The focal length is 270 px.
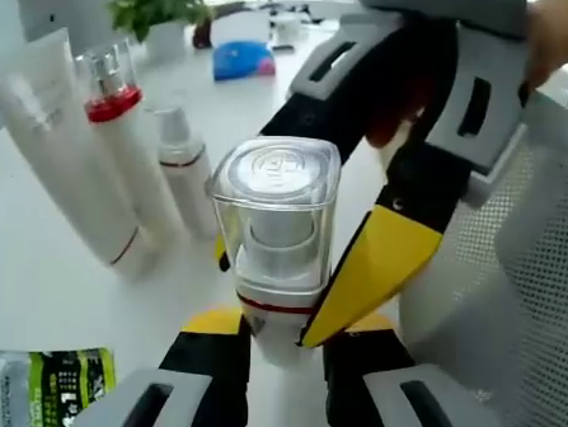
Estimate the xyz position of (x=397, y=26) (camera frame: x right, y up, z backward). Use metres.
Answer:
(0.046, 0.073, -0.081)

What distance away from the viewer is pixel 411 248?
0.06 meters

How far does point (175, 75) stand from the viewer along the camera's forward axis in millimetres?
551

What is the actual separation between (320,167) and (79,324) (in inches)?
8.77

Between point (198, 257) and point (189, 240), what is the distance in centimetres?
2.0

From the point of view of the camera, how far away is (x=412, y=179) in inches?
2.64

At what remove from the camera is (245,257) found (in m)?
0.07

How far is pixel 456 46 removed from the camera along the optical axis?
0.233 ft

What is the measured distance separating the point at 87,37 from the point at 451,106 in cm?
299.4

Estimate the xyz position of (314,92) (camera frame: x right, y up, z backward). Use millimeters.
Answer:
(11, 44, -91)

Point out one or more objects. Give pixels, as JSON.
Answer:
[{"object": "red band", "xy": [276, 308]}]

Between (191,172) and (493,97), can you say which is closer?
(493,97)

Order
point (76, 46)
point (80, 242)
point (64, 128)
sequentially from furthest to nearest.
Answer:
point (76, 46)
point (80, 242)
point (64, 128)

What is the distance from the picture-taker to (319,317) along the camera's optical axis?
0.07 meters

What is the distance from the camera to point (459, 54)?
0.07 meters

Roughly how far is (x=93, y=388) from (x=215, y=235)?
0.17 metres

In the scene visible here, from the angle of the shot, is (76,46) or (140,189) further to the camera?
(76,46)

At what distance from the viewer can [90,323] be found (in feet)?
0.53
